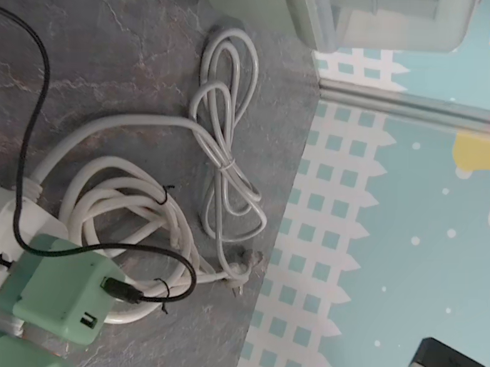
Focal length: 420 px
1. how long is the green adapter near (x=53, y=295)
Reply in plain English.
It's about 5.2 centimeters long.
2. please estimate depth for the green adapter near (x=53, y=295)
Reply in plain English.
Roughly 20.0 centimeters.
